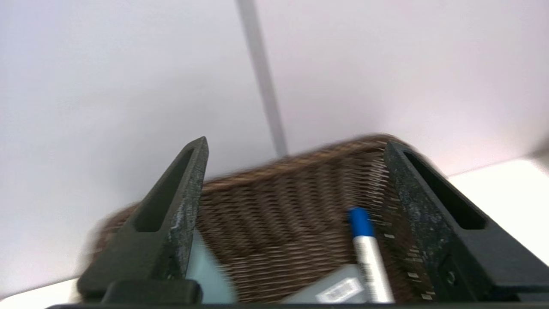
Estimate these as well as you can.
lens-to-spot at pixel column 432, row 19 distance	197 mm
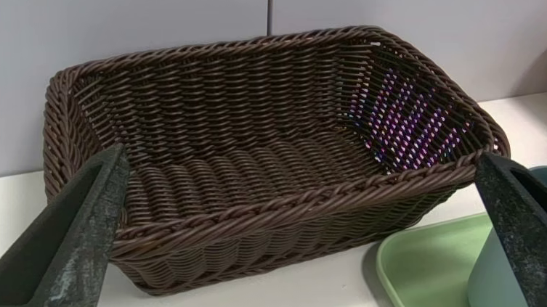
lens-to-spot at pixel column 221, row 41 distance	399 mm
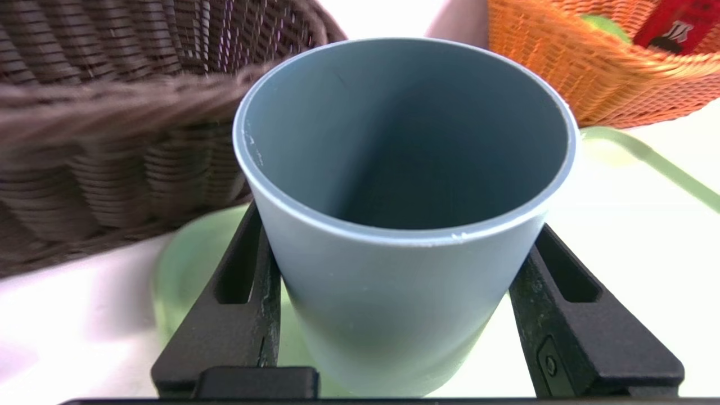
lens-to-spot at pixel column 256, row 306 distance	81 mm
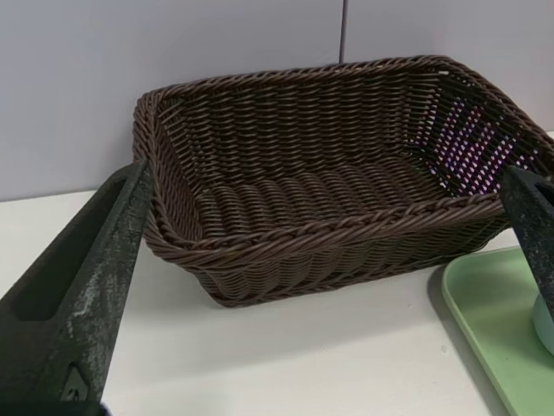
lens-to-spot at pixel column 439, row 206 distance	290 mm
